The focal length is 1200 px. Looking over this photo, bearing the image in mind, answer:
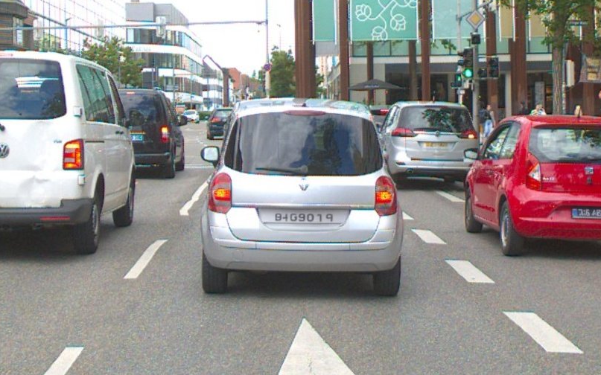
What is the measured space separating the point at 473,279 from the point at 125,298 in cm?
317

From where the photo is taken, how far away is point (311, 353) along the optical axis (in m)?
7.59

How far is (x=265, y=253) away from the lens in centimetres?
932

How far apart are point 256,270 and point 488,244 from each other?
509cm

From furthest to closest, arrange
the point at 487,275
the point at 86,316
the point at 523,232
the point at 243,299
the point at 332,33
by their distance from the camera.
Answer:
the point at 332,33 > the point at 523,232 > the point at 487,275 > the point at 243,299 > the point at 86,316

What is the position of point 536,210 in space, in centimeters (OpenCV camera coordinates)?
(242, 22, 1234)

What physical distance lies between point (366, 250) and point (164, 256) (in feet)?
11.2

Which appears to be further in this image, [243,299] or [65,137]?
[65,137]

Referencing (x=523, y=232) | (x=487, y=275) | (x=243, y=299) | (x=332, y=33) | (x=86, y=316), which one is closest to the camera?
(x=86, y=316)

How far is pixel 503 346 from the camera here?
25.9 ft

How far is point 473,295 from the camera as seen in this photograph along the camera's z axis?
32.3ft

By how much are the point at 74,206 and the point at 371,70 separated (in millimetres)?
68511

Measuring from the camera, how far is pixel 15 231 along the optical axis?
38.2ft

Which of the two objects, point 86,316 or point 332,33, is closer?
point 86,316

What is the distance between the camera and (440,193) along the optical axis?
21951 millimetres

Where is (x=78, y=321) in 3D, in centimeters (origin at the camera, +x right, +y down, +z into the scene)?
(-156, 90, 856)

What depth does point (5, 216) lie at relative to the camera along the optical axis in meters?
11.3

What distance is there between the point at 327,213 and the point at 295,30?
69036 mm

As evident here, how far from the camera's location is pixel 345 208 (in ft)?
30.5

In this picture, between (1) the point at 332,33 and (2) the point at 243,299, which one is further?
(1) the point at 332,33

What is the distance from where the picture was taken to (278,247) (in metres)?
9.25

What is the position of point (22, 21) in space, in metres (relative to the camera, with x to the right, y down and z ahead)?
(-17.22, -9.83, 74.12)

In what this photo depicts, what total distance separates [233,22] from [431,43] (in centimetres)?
1343
